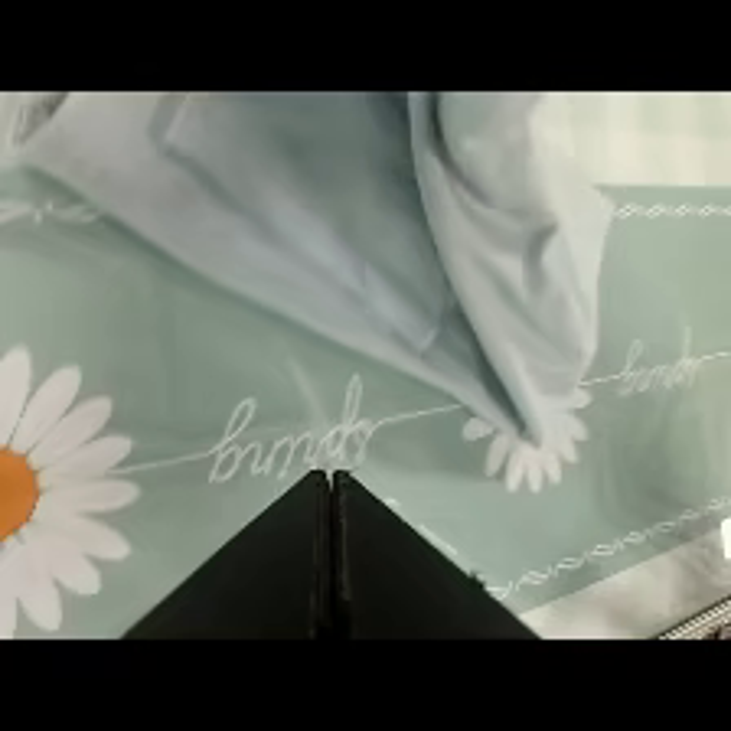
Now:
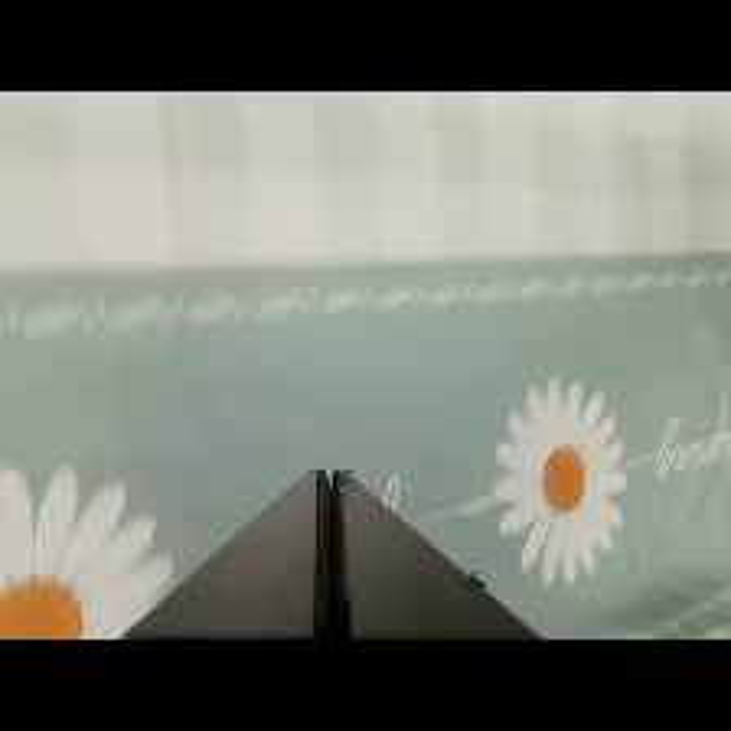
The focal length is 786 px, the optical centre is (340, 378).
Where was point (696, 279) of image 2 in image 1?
[663, 205]
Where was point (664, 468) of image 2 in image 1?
[627, 387]
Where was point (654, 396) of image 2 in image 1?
[619, 317]
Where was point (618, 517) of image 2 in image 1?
[583, 431]
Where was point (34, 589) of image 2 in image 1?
[6, 457]
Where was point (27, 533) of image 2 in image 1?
out of view
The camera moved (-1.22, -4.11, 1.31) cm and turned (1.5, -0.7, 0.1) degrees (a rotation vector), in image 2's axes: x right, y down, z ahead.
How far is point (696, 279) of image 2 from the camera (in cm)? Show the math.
Same point in image 1: (663, 205)
Lens distortion: small
With the camera's turn undone = (663, 205) rotated by (-1.5, 0.7, -0.1) degrees = (672, 225)
Parallax in y = 225 - 279 = -54 px
Pixels from centre = 225 - 378 = -153 px
Depth = (focal length × move down - pixels from centre × move ahead) / parallax = (786 × (-4.11) - (-153) × 1.31) / (-54) = (-3230.46 - (-200.43)) / (-54) = -3030.03 / (-54) = 56.1 cm
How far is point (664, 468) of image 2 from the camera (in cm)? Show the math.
Same point in image 1: (627, 387)
Lens distortion: small
With the camera's turn undone = (627, 387) rotated by (-1.5, 0.7, -0.1) degrees = (638, 407)
Parallax in y = 407 - 468 = -61 px
Pixels from centre = 407 - 378 = 29 px
Depth = (focal length × move down - pixels from centre × move ahead) / parallax = (786 × (-4.11) - 29 × 1.31) / (-61) = (-3230.46 - 37.99) / (-61) = -3268.45 / (-61) = 53.6 cm
